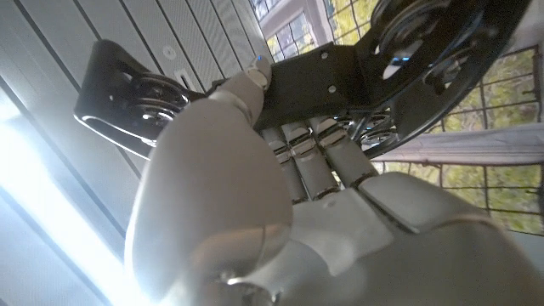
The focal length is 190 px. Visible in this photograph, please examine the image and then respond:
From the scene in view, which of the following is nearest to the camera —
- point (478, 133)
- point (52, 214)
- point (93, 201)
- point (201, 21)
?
point (478, 133)

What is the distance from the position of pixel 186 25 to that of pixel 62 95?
0.791 m

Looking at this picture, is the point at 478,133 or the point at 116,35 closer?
the point at 478,133

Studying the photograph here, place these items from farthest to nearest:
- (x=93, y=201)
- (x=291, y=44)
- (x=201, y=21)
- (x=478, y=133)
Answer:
(x=201, y=21), (x=93, y=201), (x=291, y=44), (x=478, y=133)

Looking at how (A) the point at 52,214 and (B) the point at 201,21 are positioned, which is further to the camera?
(B) the point at 201,21

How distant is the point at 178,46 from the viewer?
1.205 m

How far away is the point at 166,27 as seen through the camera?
1171mm

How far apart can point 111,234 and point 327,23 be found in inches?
47.96

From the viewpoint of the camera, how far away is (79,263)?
82.6cm

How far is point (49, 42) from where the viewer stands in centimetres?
85.4

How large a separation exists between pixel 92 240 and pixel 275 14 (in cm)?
116.2

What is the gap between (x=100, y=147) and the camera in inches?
36.41

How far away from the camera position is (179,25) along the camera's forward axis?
4.042ft

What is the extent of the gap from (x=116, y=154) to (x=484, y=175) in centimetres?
138.7

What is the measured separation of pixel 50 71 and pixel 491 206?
5.436 feet

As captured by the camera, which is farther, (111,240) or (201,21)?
(201,21)

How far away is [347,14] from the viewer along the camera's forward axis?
1.607 feet

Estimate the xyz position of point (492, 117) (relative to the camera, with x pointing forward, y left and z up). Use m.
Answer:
(0.436, -0.519, 0.085)

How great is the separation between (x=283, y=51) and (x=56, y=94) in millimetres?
1030

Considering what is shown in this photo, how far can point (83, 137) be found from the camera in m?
0.893

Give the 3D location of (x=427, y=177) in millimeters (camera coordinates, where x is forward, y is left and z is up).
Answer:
(551, -466, -52)

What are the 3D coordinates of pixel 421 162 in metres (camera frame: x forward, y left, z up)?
(0.555, -0.452, -0.013)

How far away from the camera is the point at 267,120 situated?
0.118m
